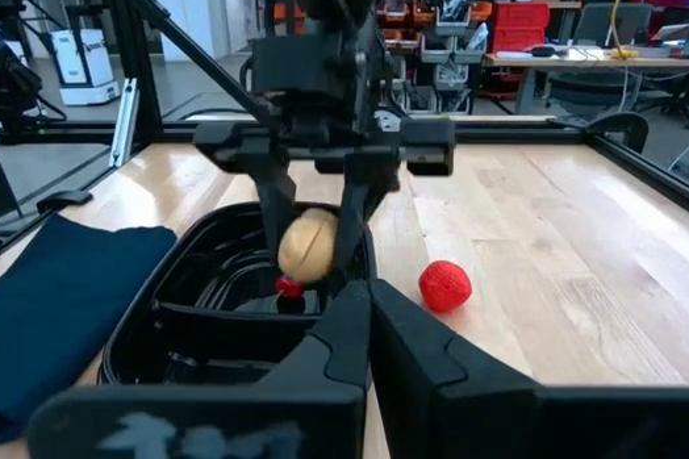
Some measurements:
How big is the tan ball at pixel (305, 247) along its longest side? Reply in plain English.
I'd guess 52 mm.
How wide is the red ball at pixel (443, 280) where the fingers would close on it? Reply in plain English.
The red ball at pixel (443, 280): about 38 mm.
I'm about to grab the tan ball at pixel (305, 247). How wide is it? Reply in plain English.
About 34 mm.
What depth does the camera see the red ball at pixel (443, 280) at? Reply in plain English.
The camera is 323 mm from the red ball at pixel (443, 280).
